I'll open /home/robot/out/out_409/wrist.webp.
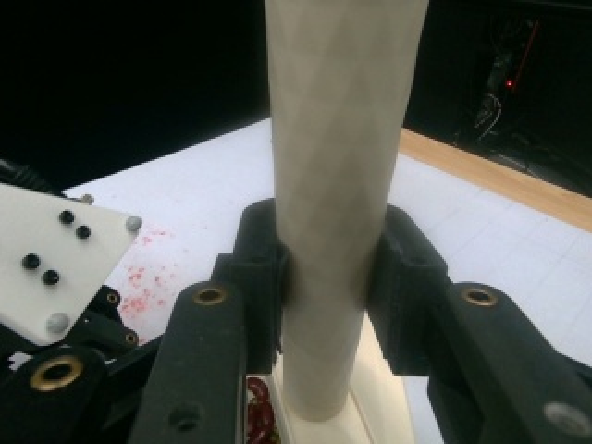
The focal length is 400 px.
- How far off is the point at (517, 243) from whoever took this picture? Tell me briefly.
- Around 33.8 cm.
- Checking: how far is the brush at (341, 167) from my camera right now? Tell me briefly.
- About 7.0 cm.
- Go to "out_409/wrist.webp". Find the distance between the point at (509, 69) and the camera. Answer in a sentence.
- It's about 165.9 cm away.
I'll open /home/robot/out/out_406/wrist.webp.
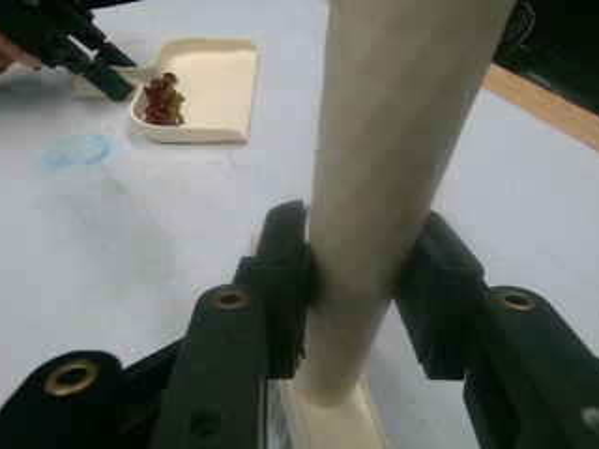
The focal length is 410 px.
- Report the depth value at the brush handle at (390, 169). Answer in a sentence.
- I'd say 6.8 cm.
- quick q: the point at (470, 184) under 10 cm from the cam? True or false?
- false
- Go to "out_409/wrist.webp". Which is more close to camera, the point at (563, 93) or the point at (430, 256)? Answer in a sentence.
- The point at (430, 256) is the nearer one.
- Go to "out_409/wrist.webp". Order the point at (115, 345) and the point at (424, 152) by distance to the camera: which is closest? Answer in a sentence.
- The point at (115, 345) is closer to the camera.
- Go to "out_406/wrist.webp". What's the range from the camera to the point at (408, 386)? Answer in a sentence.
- The point at (408, 386) sits about 22.3 cm away.
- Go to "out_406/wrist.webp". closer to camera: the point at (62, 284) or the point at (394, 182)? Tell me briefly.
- The point at (394, 182), it seems.
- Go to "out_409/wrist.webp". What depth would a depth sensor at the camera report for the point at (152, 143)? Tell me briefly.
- 108.2 cm or so.
